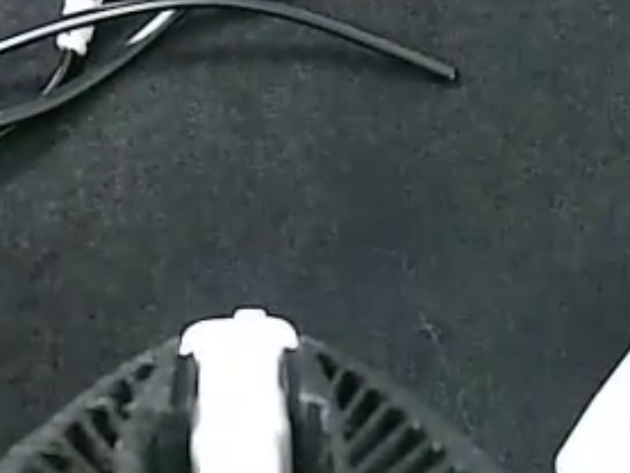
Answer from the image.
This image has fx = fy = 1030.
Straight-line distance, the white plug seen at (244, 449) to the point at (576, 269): 13cm.
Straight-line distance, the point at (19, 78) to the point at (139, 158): 4cm.
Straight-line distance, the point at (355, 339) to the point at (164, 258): 5cm.
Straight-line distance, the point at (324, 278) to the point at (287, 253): 1cm.
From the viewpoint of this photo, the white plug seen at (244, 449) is 12cm away.
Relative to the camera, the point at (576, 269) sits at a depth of 23cm.
